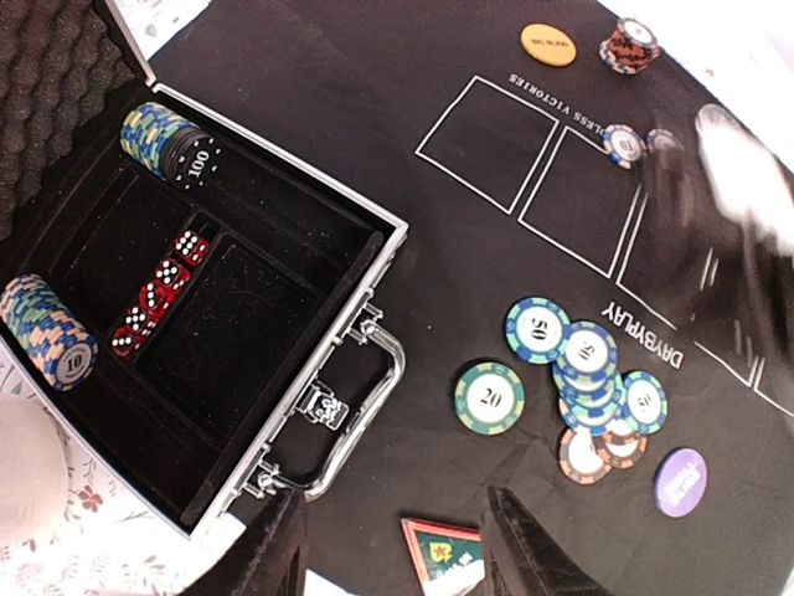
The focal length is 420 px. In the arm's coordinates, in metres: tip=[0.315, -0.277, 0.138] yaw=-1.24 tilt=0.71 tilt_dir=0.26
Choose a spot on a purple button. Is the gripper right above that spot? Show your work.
Purple button: at (682, 477)
Where the gripper would land: (380, 450)
Gap right in the image ≈ 0.199 m
Gap up in the image ≈ -0.036 m
Image right, in the arm's axes = (cos(yaw), sin(yaw)) = (cos(-1.24), sin(-1.24)) = (0.325, -0.946)
Image up, in the arm's axes = (-sin(yaw), cos(yaw)) = (0.946, 0.325)
Move = gap right × image right + gap up × image up = 0.199 × (0.325, -0.946) + (-0.036) × (0.946, 0.325) = (0.031, -0.200) m
Goal = tip + move = (0.315, -0.277) + (0.031, -0.200) = (0.346, -0.477) m
Distance to move = √(0.031² + (-0.200)²) = 0.202 m
Lined up (within 0.02 m)? 0.202 ≥ 0.02, so no
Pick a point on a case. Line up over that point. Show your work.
Case: at (189, 419)
Where the gripper would land: (380, 450)
Gap right in the image ≈ -0.103 m
Gap up in the image ≈ 0.013 m
Image right, in the arm's axes = (cos(yaw), sin(yaw)) = (cos(-1.24), sin(-1.24)) = (0.325, -0.946)
Image up, in the arm's axes = (-sin(yaw), cos(yaw)) = (0.946, 0.325)
Move = gap right × image right + gap up × image up = -0.103 × (0.325, -0.946) + 0.013 × (0.946, 0.325) = (-0.021, 0.102) m
Goal = tip + move = (0.315, -0.277) + (-0.021, 0.102) = (0.294, -0.175) m
Distance to move = √((-0.021)² + 0.102²) = 0.104 m
Lined up before the move (within 0.02 m)? 0.104 ≥ 0.02, so no
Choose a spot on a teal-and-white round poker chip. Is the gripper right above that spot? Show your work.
Teal-and-white round poker chip: at (536, 325)
Where the gripper would land: (380, 450)
Gap right in the image ≈ 0.090 m
Gap up in the image ≈ 0.068 m
Image right, in the arm's axes = (cos(yaw), sin(yaw)) = (cos(-1.24), sin(-1.24)) = (0.325, -0.946)
Image up, in the arm's axes = (-sin(yaw), cos(yaw)) = (0.946, 0.325)
Move = gap right × image right + gap up × image up = 0.090 × (0.325, -0.946) + 0.068 × (0.946, 0.325) = (0.094, -0.063) m
Goal = tip + move = (0.315, -0.277) + (0.094, -0.063) = (0.409, -0.340) m
Distance to move = √(0.094² + (-0.063)²) = 0.113 m
Lined up (within 0.02 m)? 0.113 ≥ 0.02, so no
